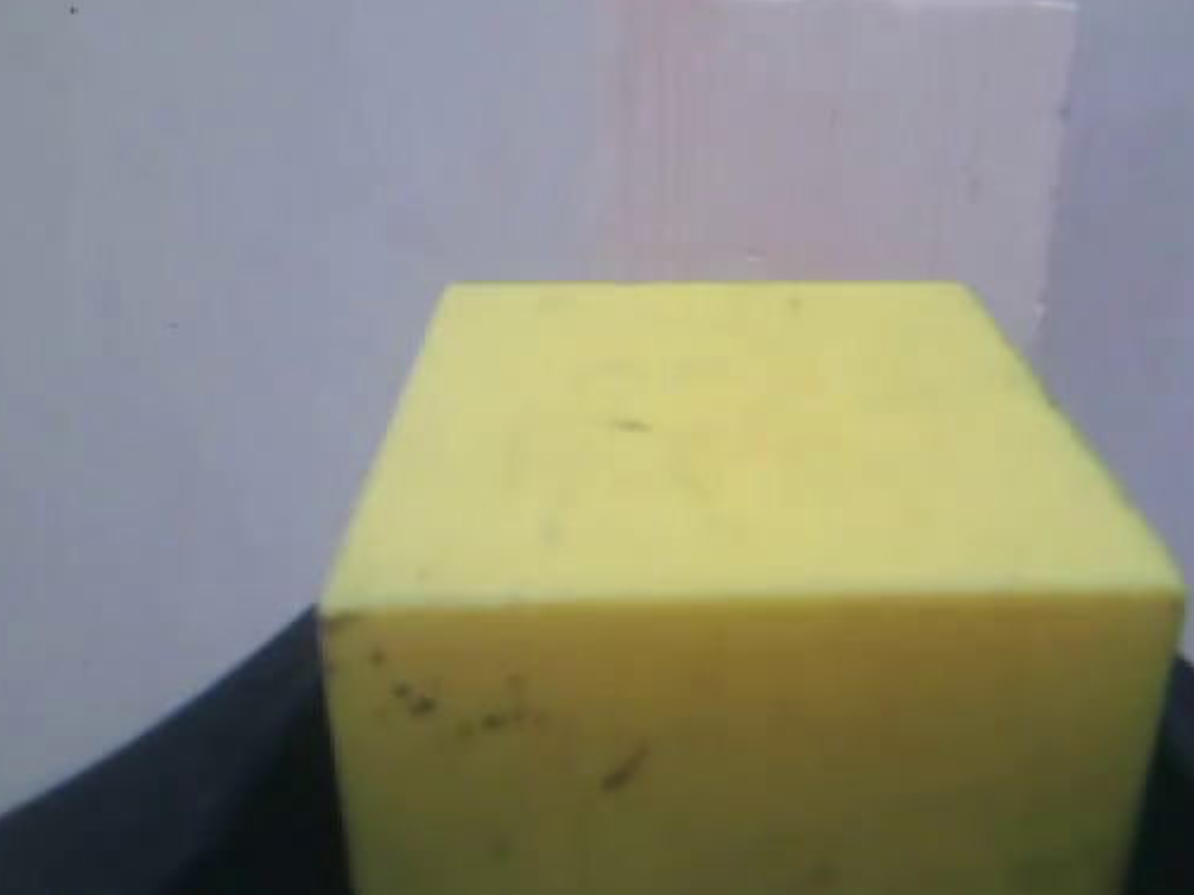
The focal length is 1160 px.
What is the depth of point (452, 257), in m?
0.286
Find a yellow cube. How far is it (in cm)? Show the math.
Pixel: (753, 625)
Edge pixels: (324, 624), (1178, 624)
Apparent size = 1178 - 324 = 854 px
Actual size ≈ 5.3 cm
Distance = focal length * actual size / apparent size = 1160 * 5.3 / 854 = 7.2 cm
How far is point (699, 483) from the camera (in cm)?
8.2
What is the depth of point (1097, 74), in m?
0.256
